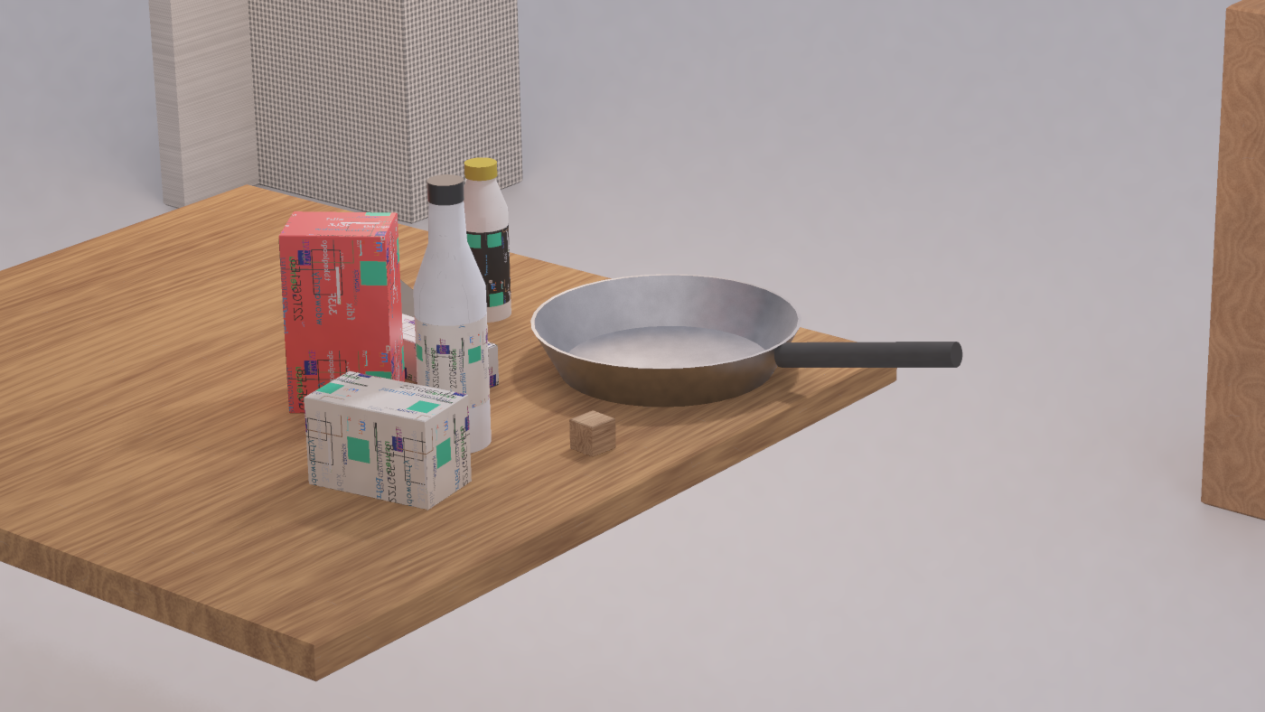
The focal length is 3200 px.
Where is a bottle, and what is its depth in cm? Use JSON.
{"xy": [453, 309], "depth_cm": 262.1}
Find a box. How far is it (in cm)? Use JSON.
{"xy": [340, 299], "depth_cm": 271.7}
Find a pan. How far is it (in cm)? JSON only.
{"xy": [695, 340], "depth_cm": 289.8}
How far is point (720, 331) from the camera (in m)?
2.918
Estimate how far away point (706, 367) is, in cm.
272.5
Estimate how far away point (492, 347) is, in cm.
279.6
